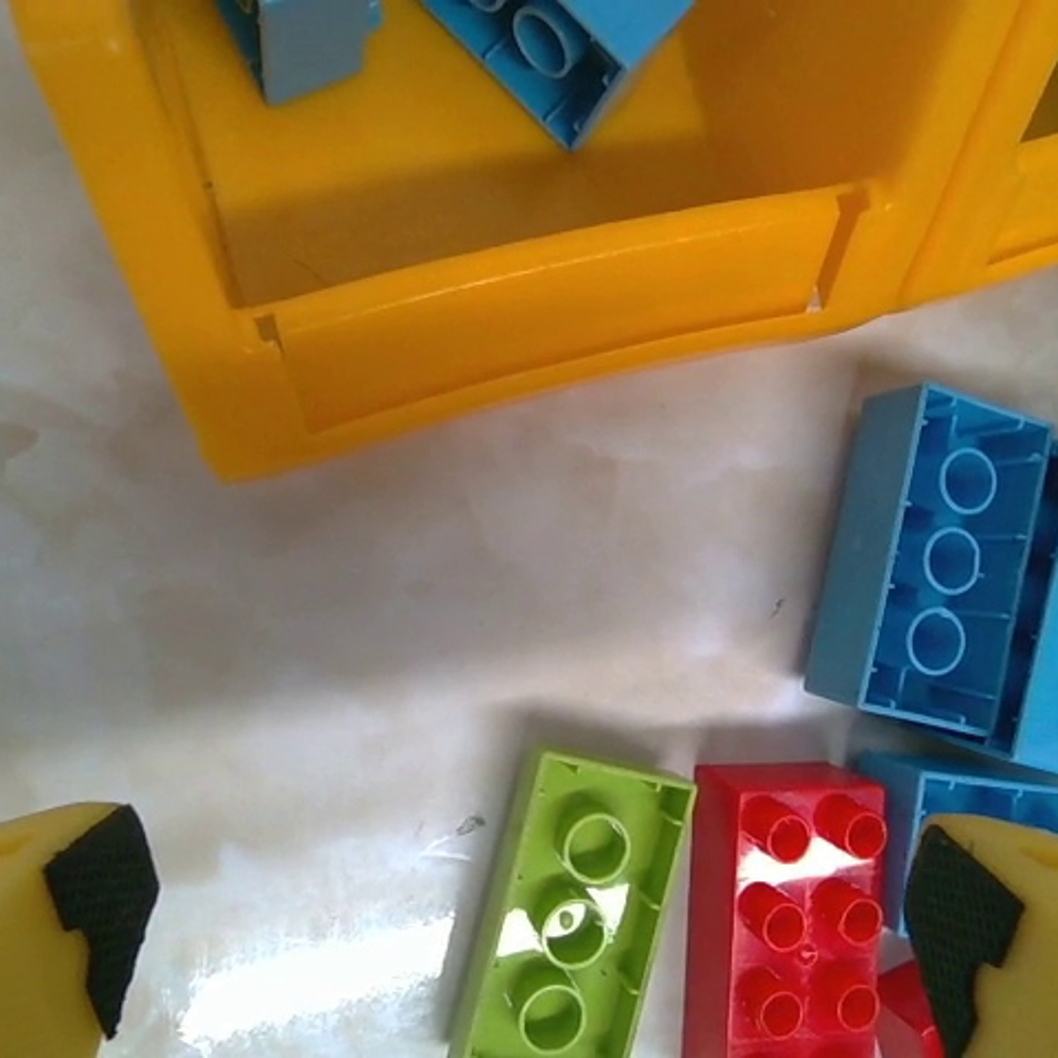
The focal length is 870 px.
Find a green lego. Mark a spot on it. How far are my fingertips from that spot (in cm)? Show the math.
Where the fingertips would meet: pixel (526, 852), depth ≈ 9.4 cm
Green lego: pixel (585, 869), depth ≈ 16.3 cm
Ahead = object depth - fingertip depth = 16.3 - 9.4 = 6.9 cm
Right of the fingertips ≈ 1.2 cm
Down from the fingertips ≈ 2.8 cm
Total distance = √(ahead² + right² + down²) = √(6.9² + 1.2² + 2.8²) = 7.5 cm
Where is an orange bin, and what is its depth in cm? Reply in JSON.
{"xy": [765, 159], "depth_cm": 16.0}
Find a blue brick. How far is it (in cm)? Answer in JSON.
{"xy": [565, 56], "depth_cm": 14.9}
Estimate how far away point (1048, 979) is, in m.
0.070
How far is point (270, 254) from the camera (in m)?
0.156
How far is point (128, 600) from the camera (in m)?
0.153
